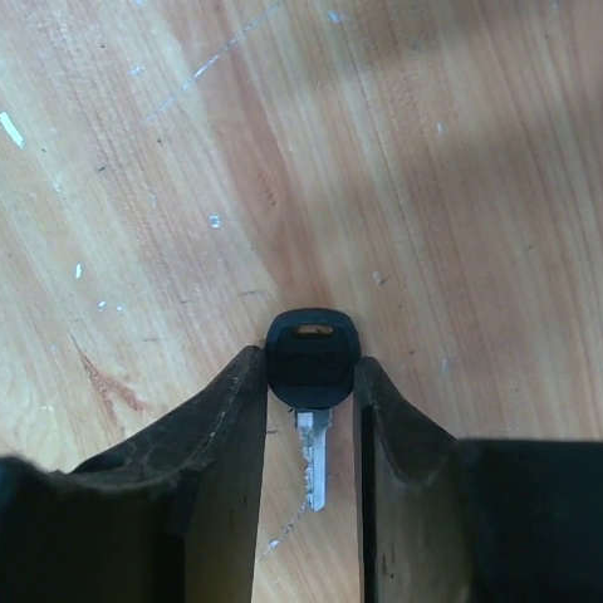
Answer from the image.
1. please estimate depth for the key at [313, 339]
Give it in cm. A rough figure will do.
14
